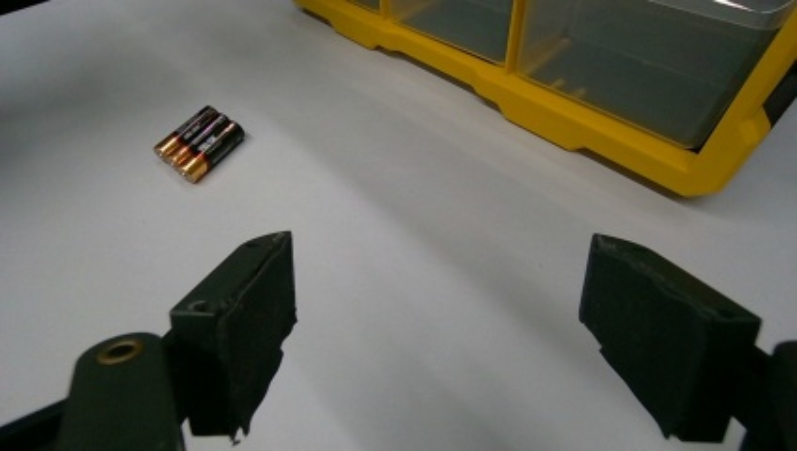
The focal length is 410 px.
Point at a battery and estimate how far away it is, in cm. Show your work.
Pixel: (224, 136)
Edge pixels: (183, 176), (235, 124)
Span in pixels = sqrt((235 - 183)**2 + (176 - 124)**2) = 74 px
Actual span ~ 4.8 cm
Distance = focal length * actual span / span in pixels = 410 * 4.8 / 74 = 26.6 cm
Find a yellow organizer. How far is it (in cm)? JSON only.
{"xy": [640, 79], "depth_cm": 21.1}
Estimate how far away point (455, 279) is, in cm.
20.2
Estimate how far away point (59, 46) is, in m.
0.400
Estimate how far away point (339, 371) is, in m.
0.179
